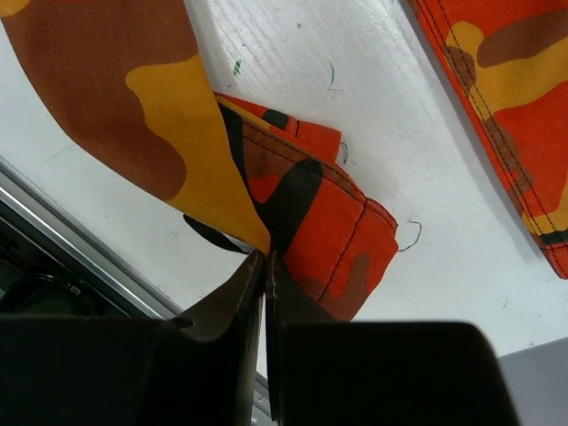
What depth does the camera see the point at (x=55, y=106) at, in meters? Approximately 0.17 m
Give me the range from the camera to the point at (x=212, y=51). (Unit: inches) Approximately 7 in
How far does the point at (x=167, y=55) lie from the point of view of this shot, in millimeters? Approximately 164 mm
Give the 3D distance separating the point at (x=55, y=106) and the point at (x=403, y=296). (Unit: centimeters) Approximately 23 cm
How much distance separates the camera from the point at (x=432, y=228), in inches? Approximately 8 in
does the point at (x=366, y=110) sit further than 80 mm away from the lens Yes
